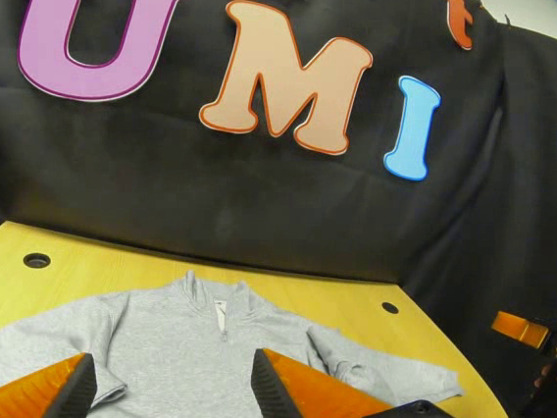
Q: Is the distance from the camera to the spot at (116, 187) smaller than the distance from the camera to the spot at (101, 75)? (yes/no)
A: No
Q: Quick one: depth of the spot at (61, 341)? No need to be exact. Tell me briefly.
A: I'd say 0.28 m.
Q: is the camera less than 0.3 m away from the spot at (117, 220)
(yes/no)
A: No
Q: Looking at this photo, what's the depth of the spot at (17, 186)? No need to be exact. Tell me briefly.
A: About 0.46 m from the camera.
Q: Say the depth of the spot at (218, 333). No need to be exact. Tell me briefly.
A: Depth: 0.43 m.
Q: Looking at this photo, what's the depth of the spot at (432, 239)? No need to be exact. Tell me briefly.
A: It's 0.85 m away.
